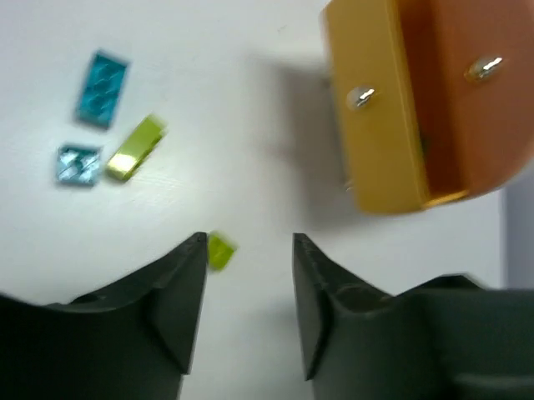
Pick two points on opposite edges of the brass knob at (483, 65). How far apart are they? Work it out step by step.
Actual size ≈ 1.9 cm
Edge pixels: (477, 59), (491, 75)
Size in the image = √((491 - 477)² + (75 - 59)²) = 21 px
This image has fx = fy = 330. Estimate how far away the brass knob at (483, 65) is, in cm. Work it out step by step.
Depth = focal length × actual size / size in the image = 330 × 1.9 / 21 = 29.9 cm
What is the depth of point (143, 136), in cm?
30.5
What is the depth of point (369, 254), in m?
0.475
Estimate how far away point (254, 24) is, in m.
0.411
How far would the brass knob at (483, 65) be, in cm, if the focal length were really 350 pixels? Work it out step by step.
Depth = focal length × actual size / size in the image = 350 × 1.9 / 21 = 31.7 cm
